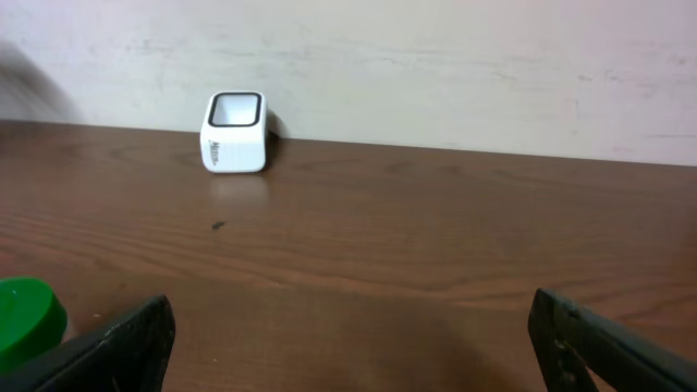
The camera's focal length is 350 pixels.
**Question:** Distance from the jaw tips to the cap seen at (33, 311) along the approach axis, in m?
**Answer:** 0.076m ahead.

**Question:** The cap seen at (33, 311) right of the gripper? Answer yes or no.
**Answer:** No

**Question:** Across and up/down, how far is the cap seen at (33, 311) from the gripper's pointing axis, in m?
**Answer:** Shift 0.173m to the left and 0.068m down.

